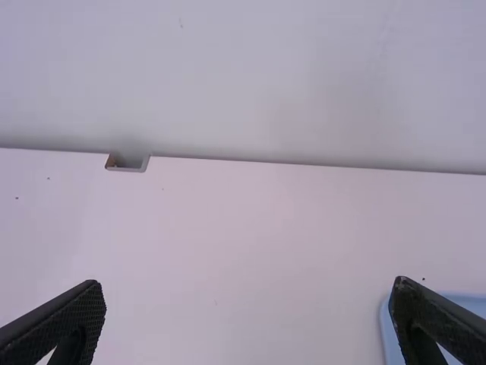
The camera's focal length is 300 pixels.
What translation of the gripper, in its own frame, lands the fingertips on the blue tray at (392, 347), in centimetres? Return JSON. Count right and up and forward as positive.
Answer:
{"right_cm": 15.6, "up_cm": -21.9, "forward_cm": 13.7}
